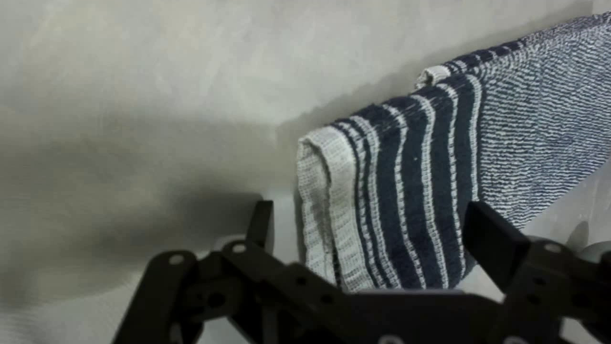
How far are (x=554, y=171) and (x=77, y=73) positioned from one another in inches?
13.29

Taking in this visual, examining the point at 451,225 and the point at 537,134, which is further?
the point at 537,134

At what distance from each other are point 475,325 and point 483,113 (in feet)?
0.496

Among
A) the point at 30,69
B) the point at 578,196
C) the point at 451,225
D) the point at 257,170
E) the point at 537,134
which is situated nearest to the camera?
the point at 30,69

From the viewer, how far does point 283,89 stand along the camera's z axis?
144mm

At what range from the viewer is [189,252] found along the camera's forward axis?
10.9 centimetres

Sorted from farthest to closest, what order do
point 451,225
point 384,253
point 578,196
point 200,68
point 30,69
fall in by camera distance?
point 578,196 > point 451,225 > point 384,253 > point 200,68 > point 30,69

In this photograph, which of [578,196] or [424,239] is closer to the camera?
[424,239]

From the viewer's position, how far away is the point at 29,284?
0.106 m

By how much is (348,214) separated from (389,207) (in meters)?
0.029

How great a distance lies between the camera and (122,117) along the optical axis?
11.1 centimetres

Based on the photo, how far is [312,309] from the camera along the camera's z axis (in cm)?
8.1

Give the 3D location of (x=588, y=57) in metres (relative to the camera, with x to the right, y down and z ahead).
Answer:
(0.216, -0.089, 0.268)

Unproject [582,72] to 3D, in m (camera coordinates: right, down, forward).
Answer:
(0.216, -0.079, 0.273)

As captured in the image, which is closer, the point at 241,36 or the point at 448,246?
the point at 241,36

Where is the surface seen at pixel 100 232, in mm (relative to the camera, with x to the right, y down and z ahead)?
(-67, 19, 115)

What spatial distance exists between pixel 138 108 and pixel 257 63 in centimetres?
4.6

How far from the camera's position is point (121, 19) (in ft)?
0.341

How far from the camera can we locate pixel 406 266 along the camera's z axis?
19.8 centimetres

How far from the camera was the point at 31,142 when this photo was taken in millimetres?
98

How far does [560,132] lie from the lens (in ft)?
0.918

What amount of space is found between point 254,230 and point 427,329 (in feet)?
0.219

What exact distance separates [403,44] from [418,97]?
0.103ft
